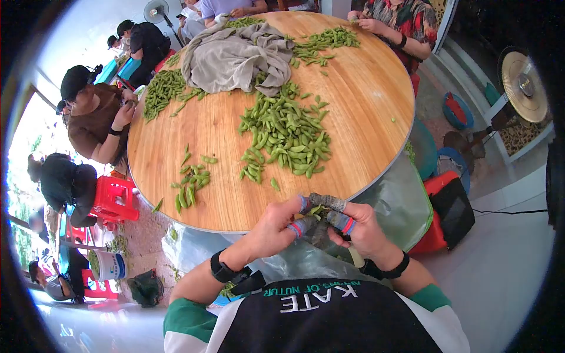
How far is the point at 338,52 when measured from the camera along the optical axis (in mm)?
485

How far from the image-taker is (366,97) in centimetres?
41.7

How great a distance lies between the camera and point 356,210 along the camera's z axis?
263mm

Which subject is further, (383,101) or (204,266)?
(383,101)

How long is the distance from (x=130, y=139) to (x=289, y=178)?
654 mm

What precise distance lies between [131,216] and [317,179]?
1652mm

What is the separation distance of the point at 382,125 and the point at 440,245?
0.54 meters

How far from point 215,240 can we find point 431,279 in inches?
20.16

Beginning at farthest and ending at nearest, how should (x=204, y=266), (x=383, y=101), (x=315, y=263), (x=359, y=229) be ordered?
(x=383, y=101), (x=315, y=263), (x=204, y=266), (x=359, y=229)

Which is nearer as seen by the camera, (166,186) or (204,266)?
(204,266)

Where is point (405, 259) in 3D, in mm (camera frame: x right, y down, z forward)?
(223, 138, 255)

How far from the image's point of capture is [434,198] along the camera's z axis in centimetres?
52.8

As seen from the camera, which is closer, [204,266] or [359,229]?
[359,229]

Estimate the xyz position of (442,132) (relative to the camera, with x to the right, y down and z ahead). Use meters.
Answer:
(1.228, -0.399, 0.955)

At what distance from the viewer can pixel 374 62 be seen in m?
0.45

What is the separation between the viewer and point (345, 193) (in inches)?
14.13

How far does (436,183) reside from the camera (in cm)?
55.4

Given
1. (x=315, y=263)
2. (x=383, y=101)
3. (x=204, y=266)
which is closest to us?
(x=204, y=266)

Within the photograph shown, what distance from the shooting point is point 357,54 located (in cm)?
47.2

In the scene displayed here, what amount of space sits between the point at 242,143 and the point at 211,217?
0.614ft

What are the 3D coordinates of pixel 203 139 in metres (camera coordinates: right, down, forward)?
(-0.216, -0.119, 0.438)

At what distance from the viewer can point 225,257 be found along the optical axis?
267mm

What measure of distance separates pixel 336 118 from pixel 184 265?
527 mm
